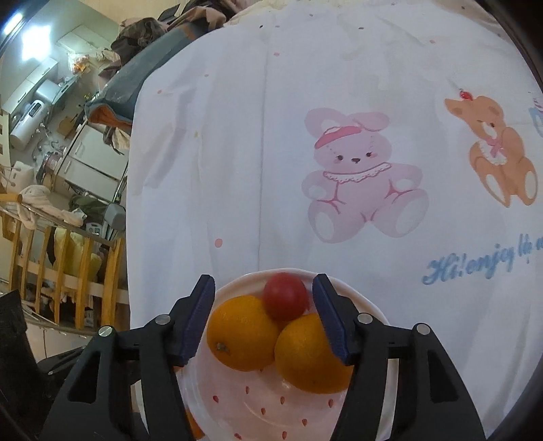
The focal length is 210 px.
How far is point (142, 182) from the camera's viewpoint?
293mm

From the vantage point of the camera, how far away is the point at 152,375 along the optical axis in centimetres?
4.2

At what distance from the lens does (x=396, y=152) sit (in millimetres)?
152

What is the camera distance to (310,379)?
0.098 metres

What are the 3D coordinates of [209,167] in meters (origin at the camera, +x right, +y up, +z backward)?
(-0.070, 0.076, -0.260)

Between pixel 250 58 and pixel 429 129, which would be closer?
pixel 429 129

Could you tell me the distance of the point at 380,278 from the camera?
5.26 inches

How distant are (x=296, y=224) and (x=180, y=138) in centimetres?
24.6

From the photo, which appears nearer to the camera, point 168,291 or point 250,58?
point 168,291

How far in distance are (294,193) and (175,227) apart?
158 millimetres

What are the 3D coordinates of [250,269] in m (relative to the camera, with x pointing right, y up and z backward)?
(-0.012, -0.041, -0.192)

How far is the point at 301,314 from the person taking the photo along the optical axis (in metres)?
0.131

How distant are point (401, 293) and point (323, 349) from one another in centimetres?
7.2

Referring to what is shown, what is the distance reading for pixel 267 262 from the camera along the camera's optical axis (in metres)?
0.186

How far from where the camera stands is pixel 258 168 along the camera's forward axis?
0.732 ft

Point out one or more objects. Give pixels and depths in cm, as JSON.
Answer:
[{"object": "red tomato", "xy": [285, 300], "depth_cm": 13.3}]

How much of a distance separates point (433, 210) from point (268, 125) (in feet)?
0.654

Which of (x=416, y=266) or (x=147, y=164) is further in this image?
(x=147, y=164)
